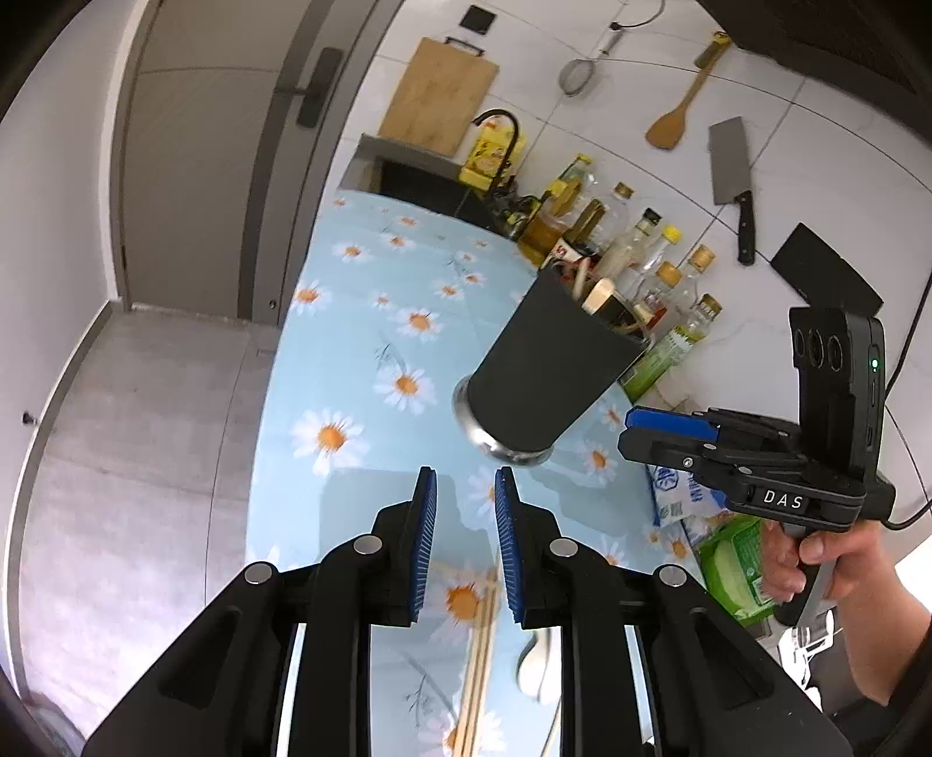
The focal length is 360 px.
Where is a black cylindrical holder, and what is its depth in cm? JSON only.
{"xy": [554, 358], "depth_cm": 26.2}
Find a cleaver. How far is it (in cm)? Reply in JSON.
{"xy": [726, 137], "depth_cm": 37.8}
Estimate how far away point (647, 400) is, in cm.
47.1
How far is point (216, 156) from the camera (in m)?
0.789
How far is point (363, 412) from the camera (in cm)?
29.8
